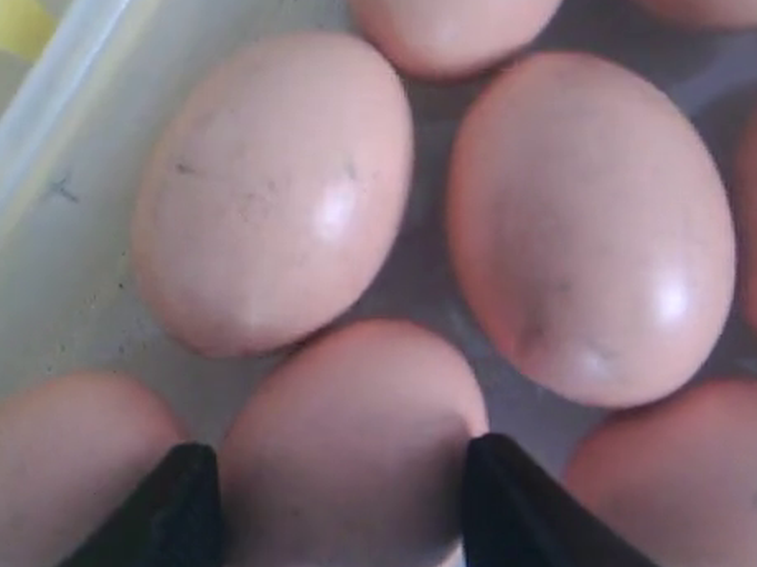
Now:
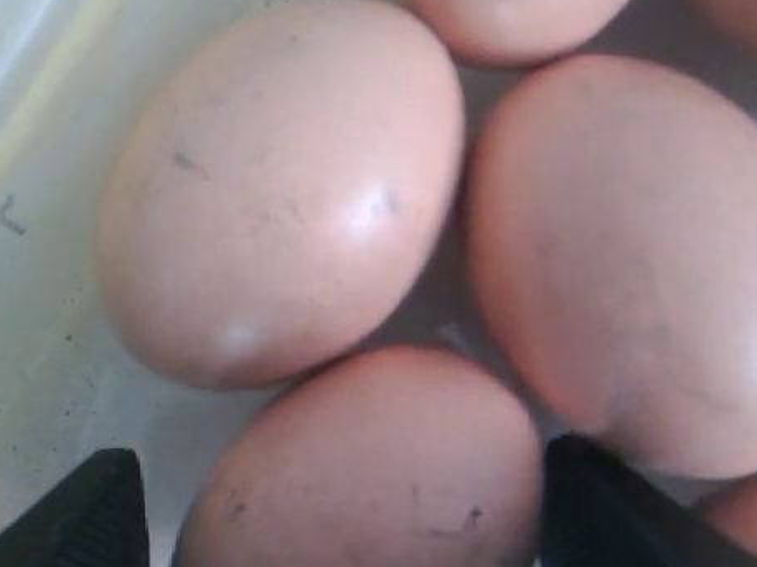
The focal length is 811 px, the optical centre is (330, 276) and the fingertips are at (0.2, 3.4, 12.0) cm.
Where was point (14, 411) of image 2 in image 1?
[76, 349]
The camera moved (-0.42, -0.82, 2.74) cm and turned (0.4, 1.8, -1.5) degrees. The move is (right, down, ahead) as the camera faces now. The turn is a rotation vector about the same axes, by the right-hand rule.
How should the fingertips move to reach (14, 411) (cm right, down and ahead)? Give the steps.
Same point in image 1: (76, 349)
Lens distortion: small
Corrected for the turn = (76, 349) rotated by (-0.4, -1.8, 1.5) degrees = (46, 348)
Shift in y = 348 - 411 = -63 px
Pixels from centre = 348 - 276 = 72 px
Depth = (focal length * move down - pixels from centre * move ahead) / shift = (811 * (-0.82) - 72 * 2.74) / (-63) = (-665.02 - 197.28) / (-63) = -862.3 / (-63) = 13.7 cm
Right of the camera = (x - centre x) * depth / focal length = (14 - 330) * 13.7 / 811 = -5.3 cm
Down from the camera = (y - centre y) * depth / focal length = (411 - 276) * 13.7 / 811 = 2.3 cm
Offset = (right, down, depth) - fingertips = (-5.3, 2.3, 13.7) - (0.2, 3.4, 12.0) = (-5.5, -1.1, 1.7) cm
Between the fingers? no
